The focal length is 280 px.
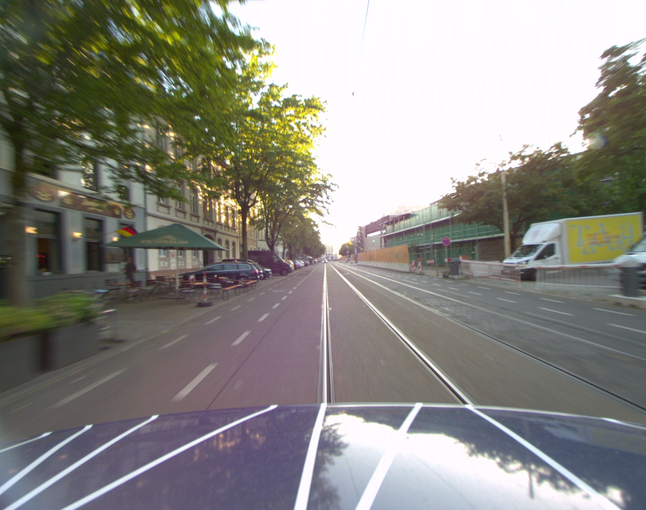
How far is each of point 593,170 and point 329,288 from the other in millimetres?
12474

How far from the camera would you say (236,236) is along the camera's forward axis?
33.2 m

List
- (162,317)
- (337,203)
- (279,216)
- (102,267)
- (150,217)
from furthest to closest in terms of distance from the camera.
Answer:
1. (337,203)
2. (279,216)
3. (150,217)
4. (102,267)
5. (162,317)

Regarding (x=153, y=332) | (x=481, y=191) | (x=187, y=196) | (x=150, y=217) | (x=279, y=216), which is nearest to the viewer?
(x=153, y=332)

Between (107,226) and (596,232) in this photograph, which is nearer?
(107,226)

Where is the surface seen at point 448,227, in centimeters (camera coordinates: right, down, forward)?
(1595, -342, 3580)

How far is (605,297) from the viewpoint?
33.4ft

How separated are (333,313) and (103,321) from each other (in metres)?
5.54

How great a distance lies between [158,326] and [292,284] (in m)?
11.8

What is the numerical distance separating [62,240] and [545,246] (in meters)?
23.1

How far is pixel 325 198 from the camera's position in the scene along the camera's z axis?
30541 millimetres

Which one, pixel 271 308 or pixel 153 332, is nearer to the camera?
pixel 153 332

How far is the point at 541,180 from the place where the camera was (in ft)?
57.9

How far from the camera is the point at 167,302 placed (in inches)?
460

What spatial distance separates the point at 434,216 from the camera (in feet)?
130

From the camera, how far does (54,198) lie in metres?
11.2

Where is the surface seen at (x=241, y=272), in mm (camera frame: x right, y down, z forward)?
(-4859, 1049, 16601)

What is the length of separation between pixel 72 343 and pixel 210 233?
22.7 meters

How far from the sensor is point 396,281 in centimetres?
1908

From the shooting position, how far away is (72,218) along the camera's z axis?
467 inches

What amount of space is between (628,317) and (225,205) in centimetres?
3015

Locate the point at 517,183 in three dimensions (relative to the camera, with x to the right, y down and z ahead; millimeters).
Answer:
(14952, -5493, 21830)

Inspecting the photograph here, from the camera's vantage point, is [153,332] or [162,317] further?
[162,317]
